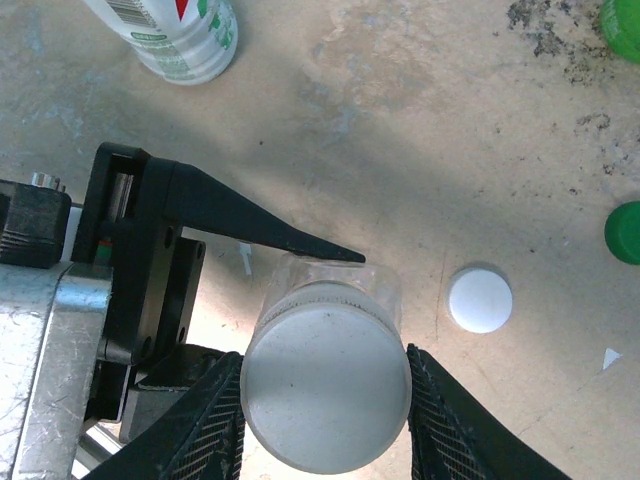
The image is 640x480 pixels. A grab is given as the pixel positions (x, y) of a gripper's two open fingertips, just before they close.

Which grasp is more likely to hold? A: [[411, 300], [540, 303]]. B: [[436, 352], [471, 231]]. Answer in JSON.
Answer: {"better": "A", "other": "slips"}

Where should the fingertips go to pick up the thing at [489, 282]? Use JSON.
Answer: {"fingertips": [[461, 345], [489, 253]]}

